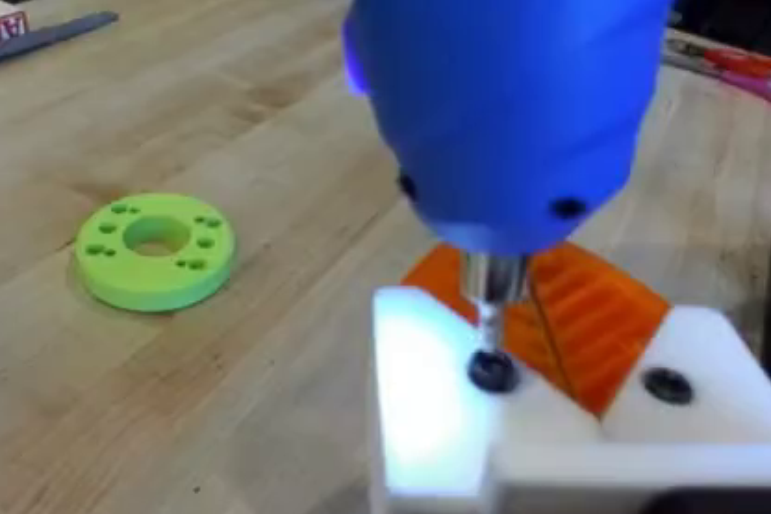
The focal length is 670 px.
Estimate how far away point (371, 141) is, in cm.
54.7
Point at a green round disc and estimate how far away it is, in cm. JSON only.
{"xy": [156, 244], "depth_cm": 41.2}
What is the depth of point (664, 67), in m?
0.755
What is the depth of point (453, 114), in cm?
11.5
